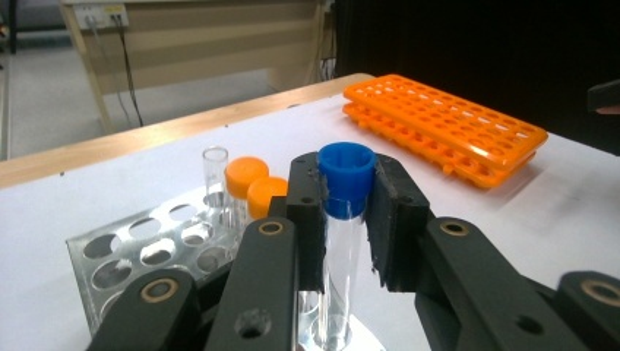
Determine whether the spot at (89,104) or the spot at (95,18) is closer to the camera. That would be the spot at (95,18).
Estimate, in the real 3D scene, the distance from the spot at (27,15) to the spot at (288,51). It's about 2.57 m.
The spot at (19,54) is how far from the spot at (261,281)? Roughly 3.88 m in a straight line.
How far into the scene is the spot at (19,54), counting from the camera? Estimated at 2.78 m.
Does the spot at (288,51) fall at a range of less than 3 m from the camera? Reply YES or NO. YES.
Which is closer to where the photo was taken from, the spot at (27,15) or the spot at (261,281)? Closer: the spot at (261,281)
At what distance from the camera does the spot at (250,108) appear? Looks like 0.55 m.
